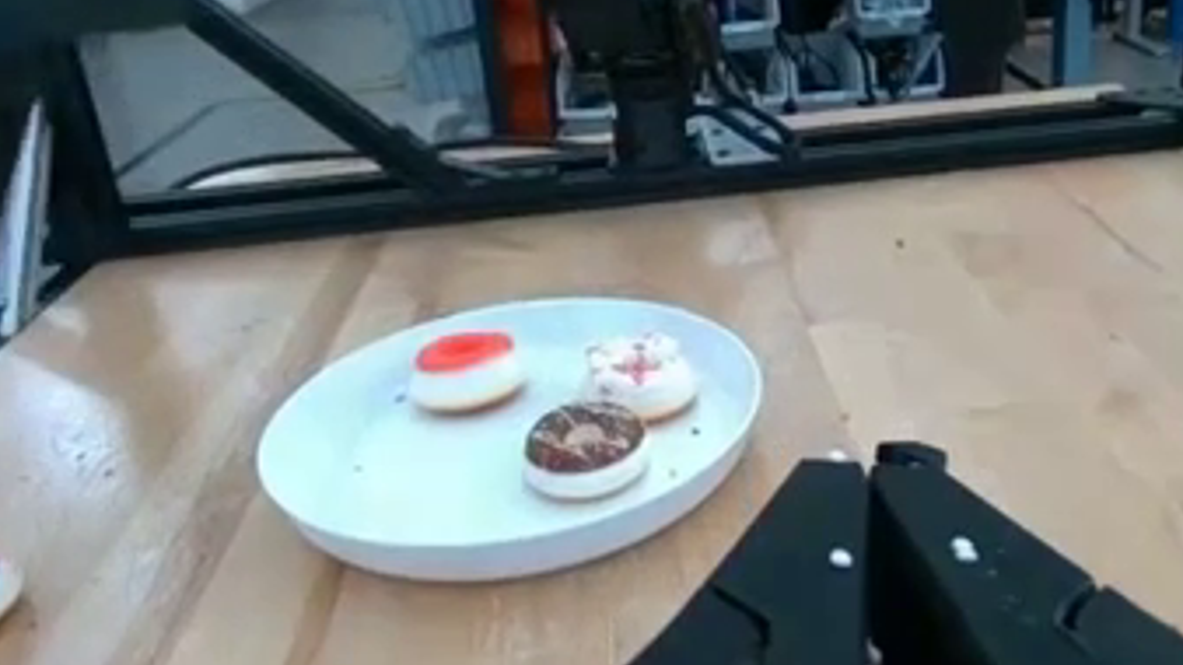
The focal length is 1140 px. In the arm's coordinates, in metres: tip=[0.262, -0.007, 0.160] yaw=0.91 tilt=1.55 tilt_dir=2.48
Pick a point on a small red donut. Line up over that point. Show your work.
Small red donut: at (460, 358)
Where the gripper would land: below the picture
Offset right in the picture ≈ -0.145 m
Offset up in the picture ≈ 0.342 m
Picture right, in the arm's axes = (cos(yaw), sin(yaw)) = (cos(0.91), sin(0.91)) = (0.614, 0.790)
Picture up, in the arm's axes = (-sin(yaw), cos(yaw)) = (-0.790, 0.614)
Move = offset right × picture right + offset up × picture up = -0.145 × (0.614, 0.790) + 0.342 × (-0.790, 0.614) = (-0.359, 0.095) m
Target = tip + move = (0.262, -0.007) + (-0.359, 0.095) = (-0.097, 0.088) m
Distance to move = √((-0.359)² + 0.095²) = 0.371 m
Lined up before moving (within 0.02 m)? 0.371 ≥ 0.02, so no
